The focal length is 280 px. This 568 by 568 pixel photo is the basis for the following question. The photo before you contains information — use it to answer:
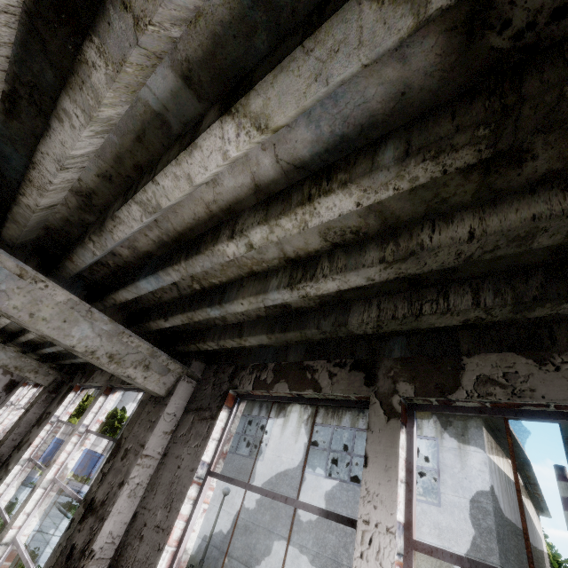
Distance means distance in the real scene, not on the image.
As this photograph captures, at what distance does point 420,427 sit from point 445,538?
3205mm

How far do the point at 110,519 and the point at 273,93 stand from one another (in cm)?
389

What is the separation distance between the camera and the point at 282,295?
6.97 feet

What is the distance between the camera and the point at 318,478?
11945 mm

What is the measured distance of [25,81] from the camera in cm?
157

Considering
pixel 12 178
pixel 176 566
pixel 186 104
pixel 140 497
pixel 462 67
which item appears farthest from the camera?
pixel 140 497

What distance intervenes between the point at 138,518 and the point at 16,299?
8.11 ft

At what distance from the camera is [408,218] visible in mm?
1530

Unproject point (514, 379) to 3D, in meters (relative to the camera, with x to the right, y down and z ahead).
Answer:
(1.43, 0.59, 1.76)

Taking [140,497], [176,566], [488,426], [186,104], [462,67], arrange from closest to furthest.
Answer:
[462,67] → [186,104] → [176,566] → [140,497] → [488,426]

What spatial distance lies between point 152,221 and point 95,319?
1602 mm

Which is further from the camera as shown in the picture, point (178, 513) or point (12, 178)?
point (178, 513)

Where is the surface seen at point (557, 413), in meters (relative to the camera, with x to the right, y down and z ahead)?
(1.58, 0.74, 1.64)

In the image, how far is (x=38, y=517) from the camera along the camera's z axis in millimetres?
4527

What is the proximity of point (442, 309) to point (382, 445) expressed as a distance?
1.02 meters

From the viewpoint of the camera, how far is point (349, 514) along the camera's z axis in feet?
34.3

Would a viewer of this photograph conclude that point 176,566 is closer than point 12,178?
No

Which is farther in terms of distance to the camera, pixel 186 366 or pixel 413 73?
pixel 186 366

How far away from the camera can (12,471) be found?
5754 mm

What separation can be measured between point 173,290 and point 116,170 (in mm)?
1323

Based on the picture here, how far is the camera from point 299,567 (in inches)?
407

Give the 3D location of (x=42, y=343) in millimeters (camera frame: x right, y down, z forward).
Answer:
(-5878, 1434, 6902)

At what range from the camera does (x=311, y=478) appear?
1209 centimetres
